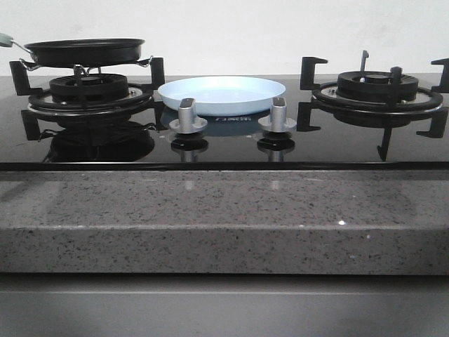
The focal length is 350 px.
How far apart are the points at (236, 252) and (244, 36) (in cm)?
62.1
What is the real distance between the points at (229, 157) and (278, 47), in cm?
28.3
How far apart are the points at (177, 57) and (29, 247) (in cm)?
61.7
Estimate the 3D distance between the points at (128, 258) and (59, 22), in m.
0.701
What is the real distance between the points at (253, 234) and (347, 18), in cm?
67.1
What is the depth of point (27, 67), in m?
0.502
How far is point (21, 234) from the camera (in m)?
0.237
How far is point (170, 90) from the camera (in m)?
0.535
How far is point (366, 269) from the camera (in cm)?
24.4
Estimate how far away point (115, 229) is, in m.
0.234
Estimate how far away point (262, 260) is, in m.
0.243
